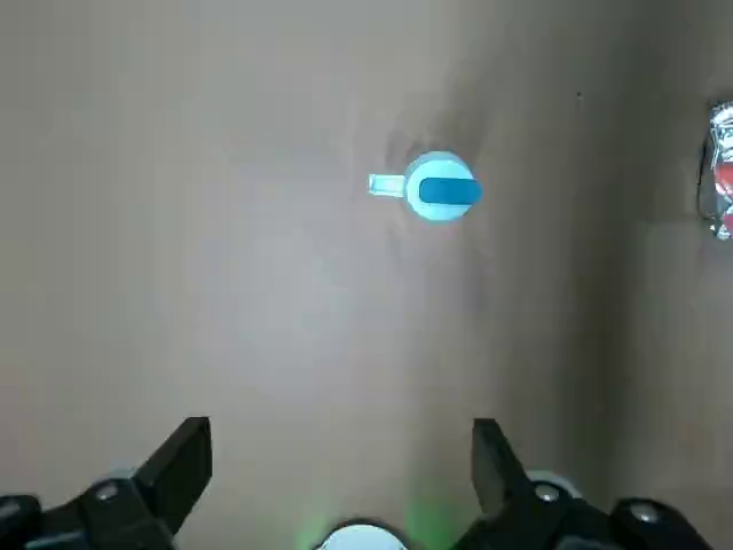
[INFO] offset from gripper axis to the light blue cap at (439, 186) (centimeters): 6.5 to the right; 10.3 up
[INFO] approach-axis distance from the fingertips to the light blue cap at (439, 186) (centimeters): 24.6
